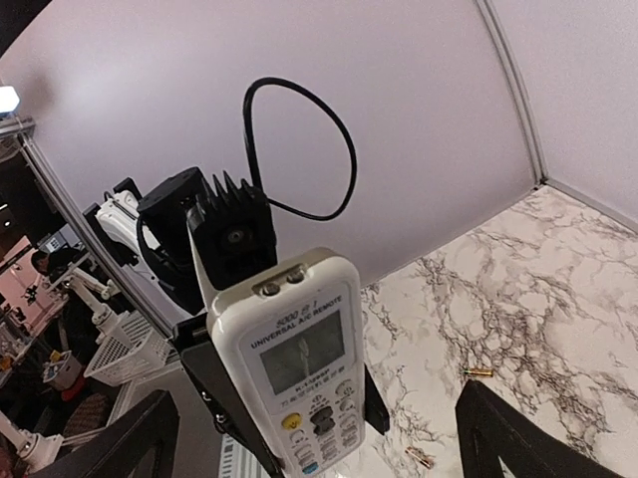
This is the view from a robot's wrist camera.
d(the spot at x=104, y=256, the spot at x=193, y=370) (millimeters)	706
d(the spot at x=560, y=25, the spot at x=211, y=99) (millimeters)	666
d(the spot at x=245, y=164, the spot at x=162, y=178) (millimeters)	181
